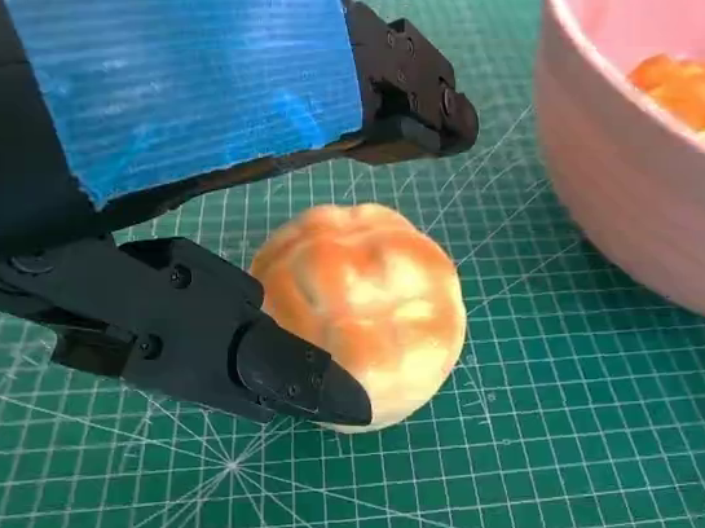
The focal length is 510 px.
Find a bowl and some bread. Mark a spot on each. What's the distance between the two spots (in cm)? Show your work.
Bowl: at (694, 221), depth ≈ 13.4 cm
Bread: at (357, 282), depth ≈ 14.9 cm
Difference across the image ≈ 9.1 cm
Depth difference = 14.9 − 13.4 = 1.5 cm
Straight-line distance = √(difference across the image² + depth difference²) = √(9.1² + 1.5²) = 9.2 cm
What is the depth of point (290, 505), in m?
0.158
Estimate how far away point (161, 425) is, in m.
0.169
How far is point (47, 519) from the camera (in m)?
0.150
